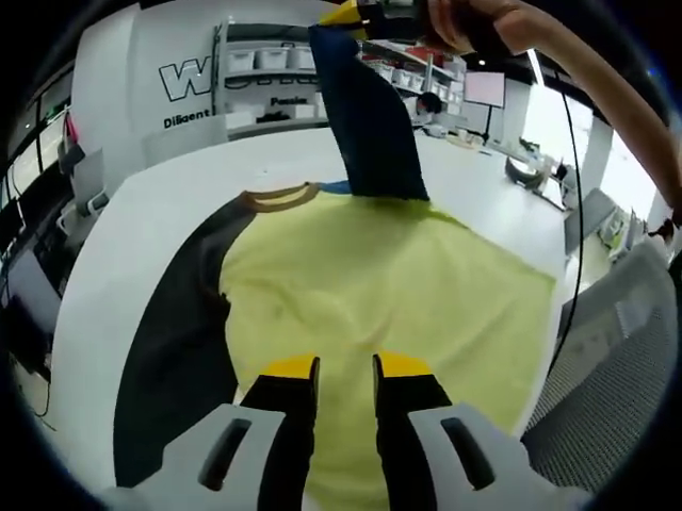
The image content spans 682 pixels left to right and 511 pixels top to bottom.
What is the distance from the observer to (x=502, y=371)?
5.54 inches

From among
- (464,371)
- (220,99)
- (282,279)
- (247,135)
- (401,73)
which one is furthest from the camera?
(401,73)

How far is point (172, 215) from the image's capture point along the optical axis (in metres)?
0.310

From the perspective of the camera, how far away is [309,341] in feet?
0.524

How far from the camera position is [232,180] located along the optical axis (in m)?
0.429

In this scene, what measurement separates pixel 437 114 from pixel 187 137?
193.4 centimetres

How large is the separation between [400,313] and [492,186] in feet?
1.868

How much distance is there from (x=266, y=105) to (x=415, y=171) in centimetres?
270.7

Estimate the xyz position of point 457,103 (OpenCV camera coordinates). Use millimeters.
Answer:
(2364, -3198, 3561)

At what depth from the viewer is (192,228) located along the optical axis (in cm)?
28.2

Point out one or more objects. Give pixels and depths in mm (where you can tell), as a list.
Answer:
- brown collar (279, 198): 346 mm
- grey mesh chair (618, 361)
- white table (128, 234)
- dark sleeve (175, 341): 144 mm

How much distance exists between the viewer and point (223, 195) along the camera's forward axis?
368mm

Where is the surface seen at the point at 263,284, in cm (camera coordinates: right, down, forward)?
(-7.8, 2.8, 20.3)

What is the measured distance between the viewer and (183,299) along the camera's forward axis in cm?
17.7

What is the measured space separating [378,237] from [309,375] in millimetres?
210

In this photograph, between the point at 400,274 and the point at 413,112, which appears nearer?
the point at 400,274

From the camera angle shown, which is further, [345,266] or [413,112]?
[413,112]

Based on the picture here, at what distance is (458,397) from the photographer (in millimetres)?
128
